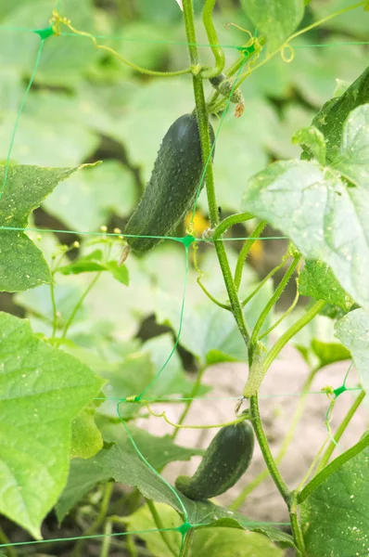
Between the point at [316, 211] and the cucumber seen at [169, 185], the lens is nearest to the point at [316, 211].
Looking through the camera, the green stem seen at [283, 448] is about 40 inches away.
The picture puts the leaf seen at [168, 495] at a depth of 29 inches.
By my estimate, the point at [31, 174] is 28 inches from the camera.
